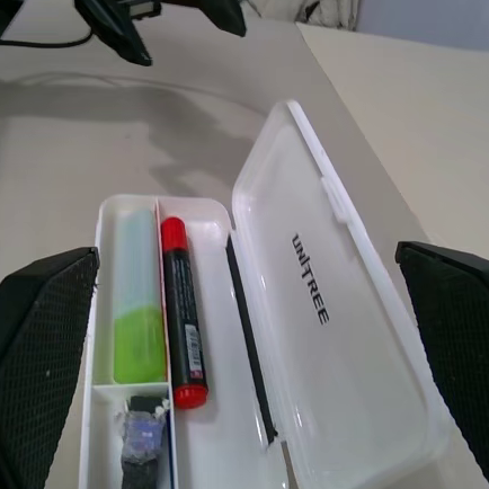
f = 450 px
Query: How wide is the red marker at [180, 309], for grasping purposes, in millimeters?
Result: 15mm
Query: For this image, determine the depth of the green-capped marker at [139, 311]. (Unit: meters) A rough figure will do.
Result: 0.23m
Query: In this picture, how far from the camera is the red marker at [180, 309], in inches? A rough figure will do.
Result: 9in
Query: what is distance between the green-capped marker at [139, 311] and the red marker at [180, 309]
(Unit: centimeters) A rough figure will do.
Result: 2cm
